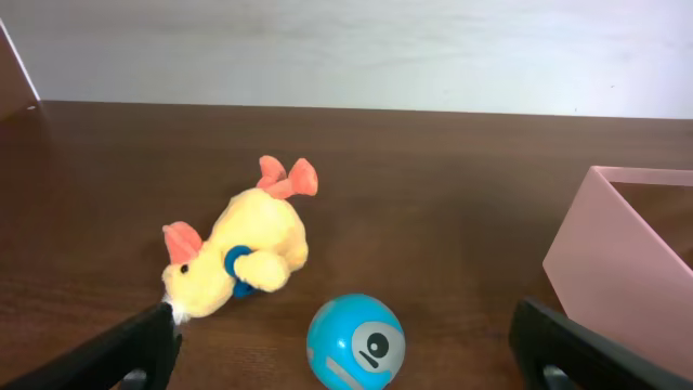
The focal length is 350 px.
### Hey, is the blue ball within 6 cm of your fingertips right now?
no

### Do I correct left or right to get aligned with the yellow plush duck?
left

